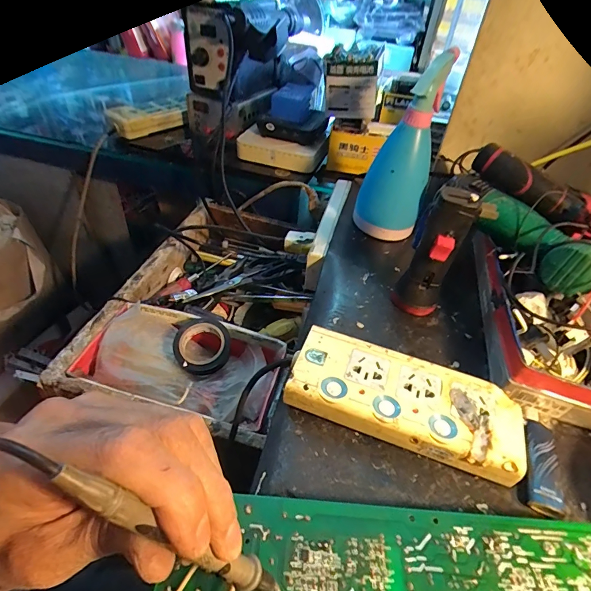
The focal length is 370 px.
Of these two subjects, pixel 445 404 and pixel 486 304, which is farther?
pixel 486 304

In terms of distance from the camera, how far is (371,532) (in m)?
0.21

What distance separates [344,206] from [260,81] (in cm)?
31.3

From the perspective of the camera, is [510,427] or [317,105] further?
[317,105]

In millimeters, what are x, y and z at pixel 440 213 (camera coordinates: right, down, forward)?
(125, -71, 318)

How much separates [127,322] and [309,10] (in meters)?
2.39

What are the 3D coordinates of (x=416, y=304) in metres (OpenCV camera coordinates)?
(0.125, 0.009, 0.380)

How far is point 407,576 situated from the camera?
0.648 feet

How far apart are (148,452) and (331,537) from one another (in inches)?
5.39

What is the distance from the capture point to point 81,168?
70.0 cm

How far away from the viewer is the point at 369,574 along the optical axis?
198 mm

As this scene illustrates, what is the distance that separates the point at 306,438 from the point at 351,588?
10.1 centimetres

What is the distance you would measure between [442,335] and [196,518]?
0.30 m

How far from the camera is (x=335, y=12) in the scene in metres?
2.23

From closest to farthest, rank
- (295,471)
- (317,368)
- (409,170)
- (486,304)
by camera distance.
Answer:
(295,471)
(317,368)
(486,304)
(409,170)

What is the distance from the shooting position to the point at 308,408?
28.8 cm

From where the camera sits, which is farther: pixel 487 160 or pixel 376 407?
pixel 487 160

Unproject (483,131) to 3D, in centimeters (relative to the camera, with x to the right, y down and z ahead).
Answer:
(25.2, -22.0, 49.5)

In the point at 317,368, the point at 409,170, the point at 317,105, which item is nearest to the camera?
the point at 317,368

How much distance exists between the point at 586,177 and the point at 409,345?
0.41m

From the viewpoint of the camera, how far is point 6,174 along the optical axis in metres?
0.82

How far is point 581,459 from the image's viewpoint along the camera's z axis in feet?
0.94

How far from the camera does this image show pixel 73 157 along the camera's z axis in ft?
2.23
